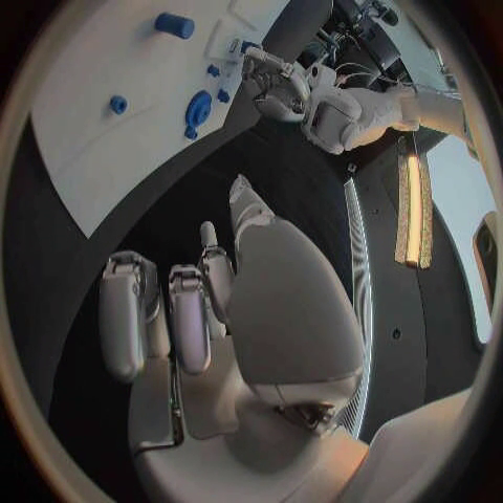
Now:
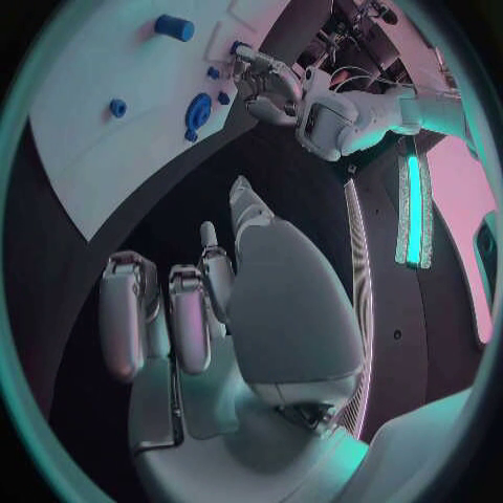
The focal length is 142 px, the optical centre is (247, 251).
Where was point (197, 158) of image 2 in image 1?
[197, 157]
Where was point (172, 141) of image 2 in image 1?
[171, 139]
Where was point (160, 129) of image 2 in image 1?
[160, 126]
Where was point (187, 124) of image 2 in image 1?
[186, 121]
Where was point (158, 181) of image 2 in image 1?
[158, 179]
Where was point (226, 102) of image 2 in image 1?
[226, 100]
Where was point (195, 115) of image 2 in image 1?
[195, 113]
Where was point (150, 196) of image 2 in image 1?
[149, 194]
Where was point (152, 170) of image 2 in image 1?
[151, 168]
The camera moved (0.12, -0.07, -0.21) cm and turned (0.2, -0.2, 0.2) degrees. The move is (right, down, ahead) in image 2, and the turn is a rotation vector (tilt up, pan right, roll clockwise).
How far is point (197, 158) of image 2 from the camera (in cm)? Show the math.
In image 1: (197, 157)
Lens distortion: too large to triangulate
Depth ≈ 36.7 cm
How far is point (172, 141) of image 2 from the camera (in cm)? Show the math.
In image 1: (171, 139)
Lens distortion: too large to triangulate
Depth ≈ 21.0 cm
